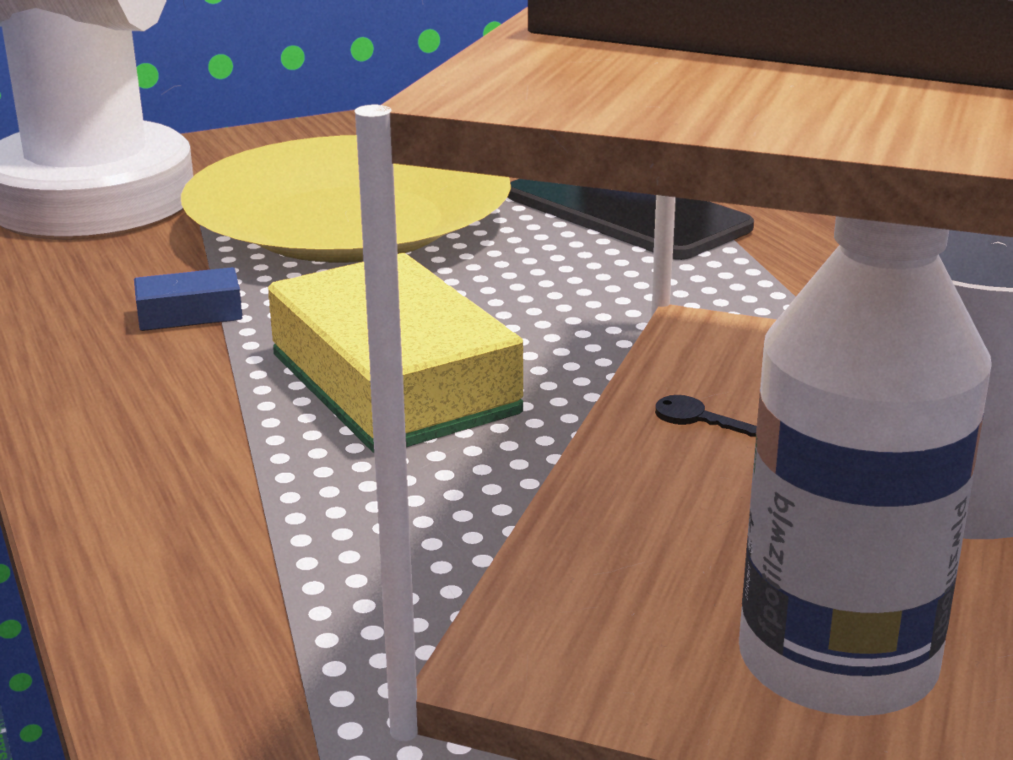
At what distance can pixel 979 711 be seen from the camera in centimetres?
43.3

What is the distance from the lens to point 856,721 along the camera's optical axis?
0.43 metres

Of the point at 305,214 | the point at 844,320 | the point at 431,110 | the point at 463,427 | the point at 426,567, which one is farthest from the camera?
the point at 305,214

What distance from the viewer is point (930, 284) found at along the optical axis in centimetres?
38.7

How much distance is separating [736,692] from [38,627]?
23.7 cm

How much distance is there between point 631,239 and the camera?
0.79 m

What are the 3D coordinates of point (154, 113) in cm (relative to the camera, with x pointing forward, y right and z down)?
(103.0, -25.0, -18.9)

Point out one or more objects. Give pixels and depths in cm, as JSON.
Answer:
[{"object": "plate", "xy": [327, 199], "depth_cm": 84.6}, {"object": "key", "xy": [696, 413], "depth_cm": 59.1}]

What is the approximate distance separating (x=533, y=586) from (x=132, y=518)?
167 millimetres

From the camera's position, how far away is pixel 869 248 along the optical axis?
38.3 cm

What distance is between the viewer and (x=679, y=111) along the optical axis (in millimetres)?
353

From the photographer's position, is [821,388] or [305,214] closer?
[821,388]

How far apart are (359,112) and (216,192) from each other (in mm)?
489

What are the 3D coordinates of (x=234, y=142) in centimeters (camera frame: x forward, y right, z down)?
(95.8, -18.0, -15.7)

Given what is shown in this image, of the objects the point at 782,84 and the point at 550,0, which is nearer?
the point at 782,84

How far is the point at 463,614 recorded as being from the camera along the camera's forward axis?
477 mm

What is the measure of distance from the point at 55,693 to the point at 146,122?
494 mm

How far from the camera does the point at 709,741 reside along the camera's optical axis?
422mm
